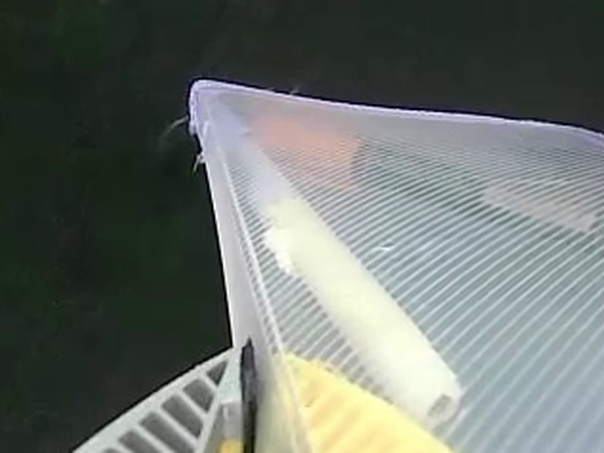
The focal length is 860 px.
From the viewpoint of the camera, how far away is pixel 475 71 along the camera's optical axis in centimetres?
29.6

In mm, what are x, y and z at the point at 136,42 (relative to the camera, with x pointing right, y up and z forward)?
(-52, 58, 277)

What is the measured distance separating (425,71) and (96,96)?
0.356ft

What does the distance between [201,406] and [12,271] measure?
0.538ft

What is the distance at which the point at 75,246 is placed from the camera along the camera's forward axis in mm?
272

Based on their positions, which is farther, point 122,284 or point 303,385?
point 122,284

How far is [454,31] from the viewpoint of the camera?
11.61 inches

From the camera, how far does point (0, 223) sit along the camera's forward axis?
26.9 cm

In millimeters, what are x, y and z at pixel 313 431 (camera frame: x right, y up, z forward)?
(1, -27, 111)

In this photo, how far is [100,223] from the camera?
0.274 metres

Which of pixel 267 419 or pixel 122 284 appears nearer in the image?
pixel 267 419

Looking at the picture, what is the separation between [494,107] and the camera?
297 millimetres

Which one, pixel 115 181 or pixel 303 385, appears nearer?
pixel 303 385

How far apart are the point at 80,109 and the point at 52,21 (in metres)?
0.028

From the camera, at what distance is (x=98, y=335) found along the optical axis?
0.897ft

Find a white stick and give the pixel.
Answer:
[357,307]

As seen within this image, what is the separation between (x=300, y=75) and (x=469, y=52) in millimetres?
60

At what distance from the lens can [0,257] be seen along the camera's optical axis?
269mm
